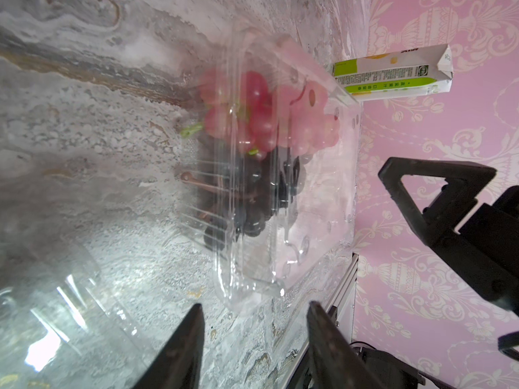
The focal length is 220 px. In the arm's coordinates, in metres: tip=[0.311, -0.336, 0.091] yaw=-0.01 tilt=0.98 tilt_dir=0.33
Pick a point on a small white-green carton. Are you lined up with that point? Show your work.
Small white-green carton: at (413, 72)
Going straight down, the gripper lands at: (156, 259)
Offset right in the image ≈ 0.292 m
Offset up in the image ≈ 0.147 m
Image right, in the arm's axes = (cos(yaw), sin(yaw)) = (cos(-0.01), sin(-0.01)) = (1.000, -0.010)
Image up, in the arm's axes = (-sin(yaw), cos(yaw)) = (0.010, 1.000)
Move = offset right * image right + offset up * image up = 0.292 * (1.000, -0.010) + 0.147 * (0.010, 1.000) = (0.293, 0.144) m
Goal = tip + move = (0.311, -0.336) + (0.293, 0.144) = (0.604, -0.192) m
Distance to move = sqrt(0.293^2 + 0.144^2) = 0.326 m
Lined up (within 0.02 m)? 0.326 >= 0.02, so no
